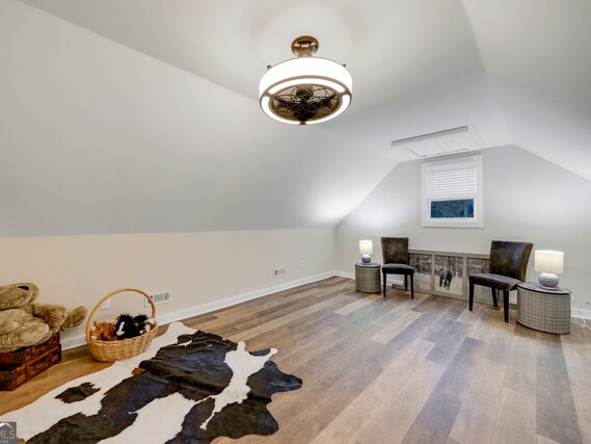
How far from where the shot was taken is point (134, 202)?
257 centimetres

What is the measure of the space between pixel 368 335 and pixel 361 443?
1486 millimetres

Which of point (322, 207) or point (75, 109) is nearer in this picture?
point (75, 109)

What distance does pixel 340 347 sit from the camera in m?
2.65

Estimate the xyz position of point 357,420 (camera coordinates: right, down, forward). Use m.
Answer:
(0.38, 1.23, 1.69)

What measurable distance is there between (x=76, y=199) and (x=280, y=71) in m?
2.13

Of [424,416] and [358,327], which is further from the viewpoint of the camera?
[358,327]

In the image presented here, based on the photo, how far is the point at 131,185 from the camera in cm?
241

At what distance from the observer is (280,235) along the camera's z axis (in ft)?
15.2

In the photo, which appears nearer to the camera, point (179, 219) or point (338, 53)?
point (338, 53)

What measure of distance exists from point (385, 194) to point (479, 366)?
325cm

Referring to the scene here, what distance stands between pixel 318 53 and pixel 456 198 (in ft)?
12.0

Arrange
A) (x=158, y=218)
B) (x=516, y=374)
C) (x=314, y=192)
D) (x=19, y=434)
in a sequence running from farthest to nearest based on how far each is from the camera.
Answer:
(x=314, y=192) → (x=158, y=218) → (x=516, y=374) → (x=19, y=434)

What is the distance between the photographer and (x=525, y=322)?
3229 millimetres

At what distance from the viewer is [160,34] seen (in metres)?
1.52

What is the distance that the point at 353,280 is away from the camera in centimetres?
541

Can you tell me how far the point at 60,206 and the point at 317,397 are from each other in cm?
259

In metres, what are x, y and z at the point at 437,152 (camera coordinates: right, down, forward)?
(2.12, -1.04, 4.15)

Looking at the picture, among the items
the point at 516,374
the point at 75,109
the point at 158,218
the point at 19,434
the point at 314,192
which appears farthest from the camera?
the point at 314,192

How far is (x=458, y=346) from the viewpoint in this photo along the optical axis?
8.96ft

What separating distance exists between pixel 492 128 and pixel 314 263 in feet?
11.3

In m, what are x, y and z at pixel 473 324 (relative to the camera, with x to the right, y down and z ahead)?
(2.08, 1.22, 3.29)

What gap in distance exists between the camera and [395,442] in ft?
5.01
